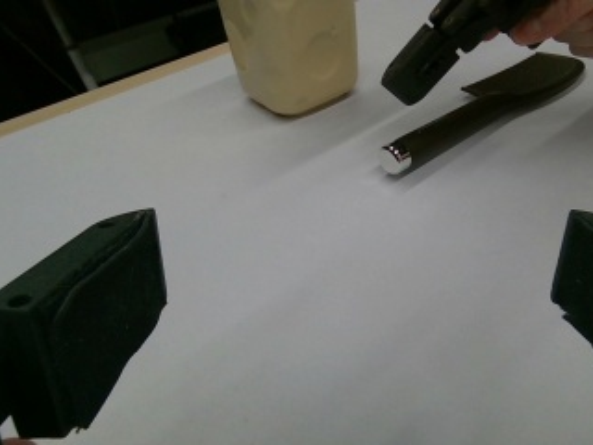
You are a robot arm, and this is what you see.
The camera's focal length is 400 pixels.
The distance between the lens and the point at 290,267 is 20.6 cm.
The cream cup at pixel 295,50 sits 28.0 cm from the camera.
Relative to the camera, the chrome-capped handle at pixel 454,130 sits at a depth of 25.1 cm.
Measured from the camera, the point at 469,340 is 16.0 cm away.
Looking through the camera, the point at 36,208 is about 28.1 cm away.
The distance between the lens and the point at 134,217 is 8.6 cm.
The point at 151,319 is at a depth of 8.8 cm.
